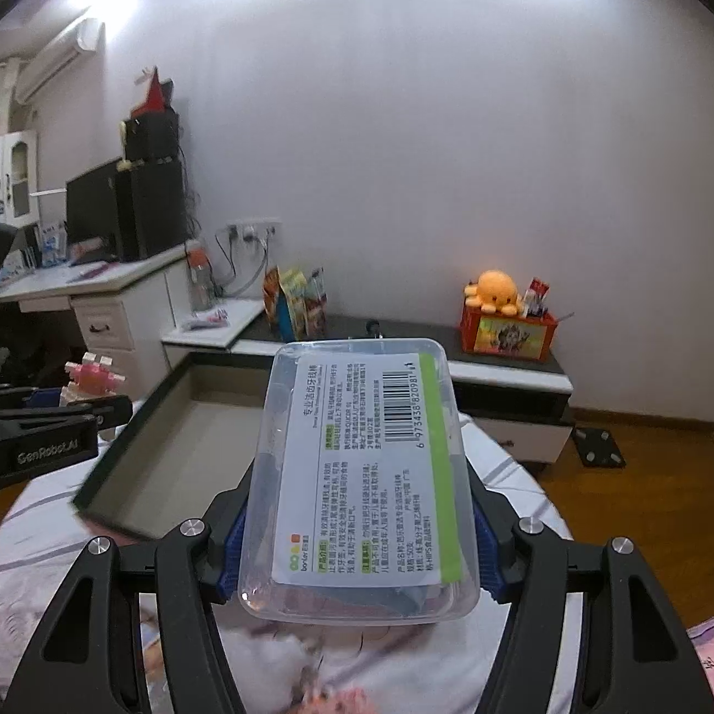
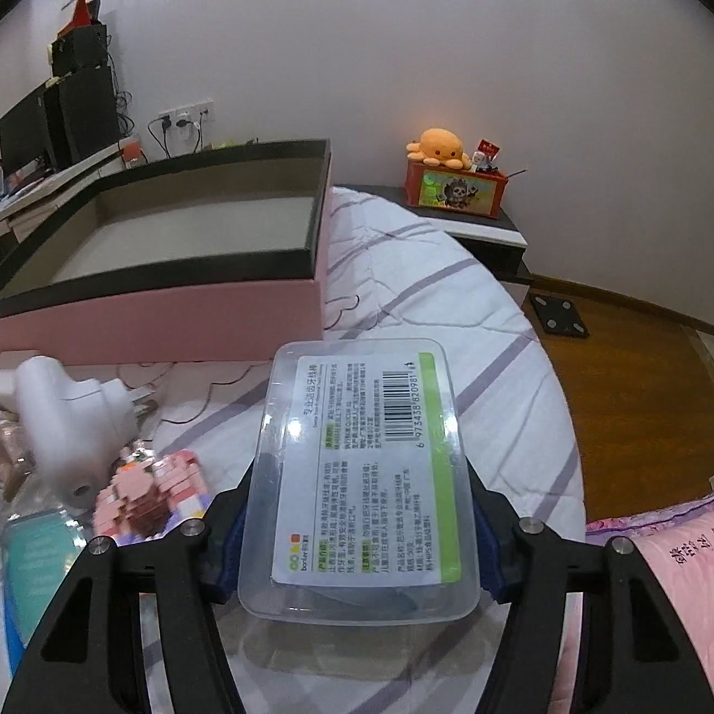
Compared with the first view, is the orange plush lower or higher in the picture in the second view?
higher

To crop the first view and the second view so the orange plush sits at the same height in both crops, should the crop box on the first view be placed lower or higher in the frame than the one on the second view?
lower

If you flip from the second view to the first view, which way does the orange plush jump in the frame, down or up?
down

